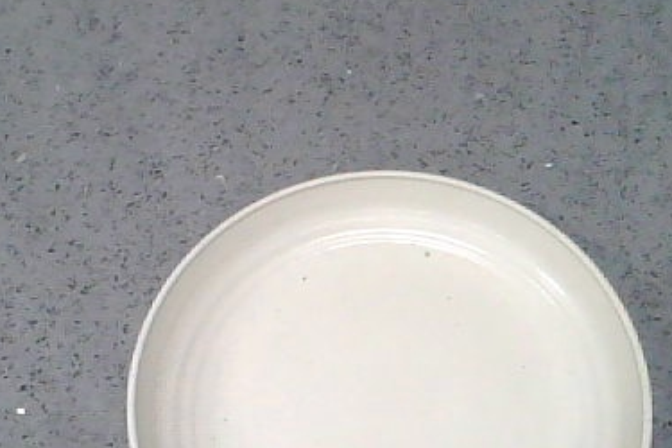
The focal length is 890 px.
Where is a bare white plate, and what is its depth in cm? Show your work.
Position in the image: (391, 398)
Endpoints: (128, 413), (649, 413)
Apparent span = 649 - 128 = 521 px
Real span: about 19.0 cm
Depth = focal length * real span / apparent span = 890 * 19.0 / 521 = 32.5 cm
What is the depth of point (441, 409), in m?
0.347
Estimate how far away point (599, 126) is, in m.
0.434
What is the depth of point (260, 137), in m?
0.419
